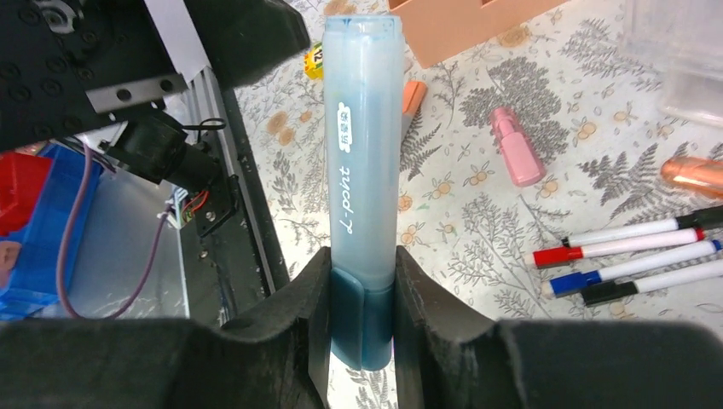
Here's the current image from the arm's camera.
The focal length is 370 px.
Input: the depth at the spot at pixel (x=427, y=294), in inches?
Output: Roughly 3.6 inches.
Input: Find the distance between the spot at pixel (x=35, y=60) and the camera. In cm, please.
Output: The spot at pixel (x=35, y=60) sits about 14.0 centimeters away.
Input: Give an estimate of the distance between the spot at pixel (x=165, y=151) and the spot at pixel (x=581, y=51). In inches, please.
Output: Close to 19.0 inches.
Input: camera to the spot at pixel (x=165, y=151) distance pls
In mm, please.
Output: Looks like 472 millimeters.
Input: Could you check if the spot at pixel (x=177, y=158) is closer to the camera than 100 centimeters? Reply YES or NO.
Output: YES
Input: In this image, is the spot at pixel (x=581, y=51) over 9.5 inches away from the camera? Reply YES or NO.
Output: YES
